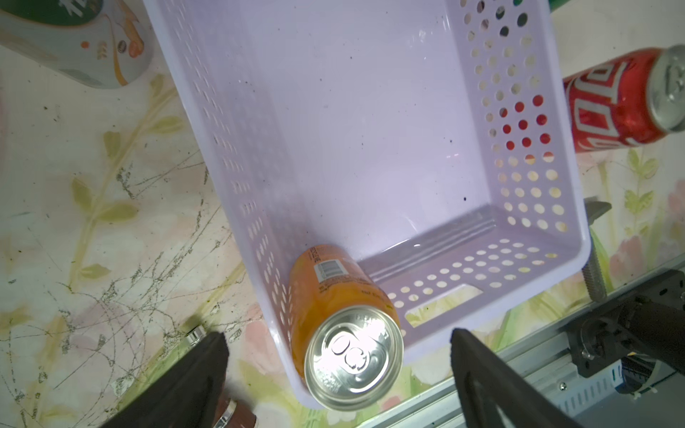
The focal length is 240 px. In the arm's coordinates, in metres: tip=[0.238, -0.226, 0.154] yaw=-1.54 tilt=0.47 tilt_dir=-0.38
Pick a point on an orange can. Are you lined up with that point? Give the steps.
Orange can: at (346, 342)
Where the gripper would land: (327, 311)
Gap right in the picture: about 0.010 m
Gap up in the picture: about -0.015 m
Picture right, in the arm's axes = (cos(yaw), sin(yaw)) = (cos(-1.54), sin(-1.54)) = (0.031, -1.000)
Picture up, in the arm's axes = (-sin(yaw), cos(yaw)) = (1.000, 0.031)
Move = gap right * picture right + gap up * picture up = 0.010 * (0.031, -1.000) + (-0.015) * (1.000, 0.031) = (-0.015, -0.010) m
Target = tip + move = (0.238, -0.226) + (-0.015, -0.010) = (0.223, -0.236) m
Length of the move = sqrt((-0.015)^2 + (-0.010)^2) = 0.018 m
Lined up (within 0.02 m)? 0.018 < 0.02, so yes
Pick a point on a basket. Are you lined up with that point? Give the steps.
Basket: at (379, 119)
Where the gripper would land: (327, 311)
Gap right in the picture: about 0.069 m
Gap up in the picture: about 0.128 m
Picture right, in the arm's axes = (cos(yaw), sin(yaw)) = (cos(-1.54), sin(-1.54)) = (0.031, -1.000)
Picture up, in the arm's axes = (-sin(yaw), cos(yaw)) = (1.000, 0.031)
Move = gap right * picture right + gap up * picture up = 0.069 * (0.031, -1.000) + 0.128 * (1.000, 0.031) = (0.130, -0.065) m
Target = tip + move = (0.238, -0.226) + (0.130, -0.065) = (0.368, -0.291) m
Length of the move = sqrt(0.130^2 + (-0.065)^2) = 0.145 m
Lined up (within 0.02 m)? 0.145 >= 0.02, so no
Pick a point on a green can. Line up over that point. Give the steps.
Green can: at (86, 37)
Where the gripper would land: (327, 311)
Gap right in the picture: about -0.133 m
Gap up in the picture: about 0.142 m
Picture right, in the arm's axes = (cos(yaw), sin(yaw)) = (cos(-1.54), sin(-1.54)) = (0.031, -1.000)
Picture up, in the arm's axes = (-sin(yaw), cos(yaw)) = (1.000, 0.031)
Move = gap right * picture right + gap up * picture up = -0.133 * (0.031, -1.000) + 0.142 * (1.000, 0.031) = (0.138, 0.137) m
Target = tip + move = (0.238, -0.226) + (0.138, 0.137) = (0.376, -0.089) m
Length of the move = sqrt(0.138^2 + 0.137^2) = 0.194 m
Already lined up (within 0.02 m)? 0.194 >= 0.02, so no
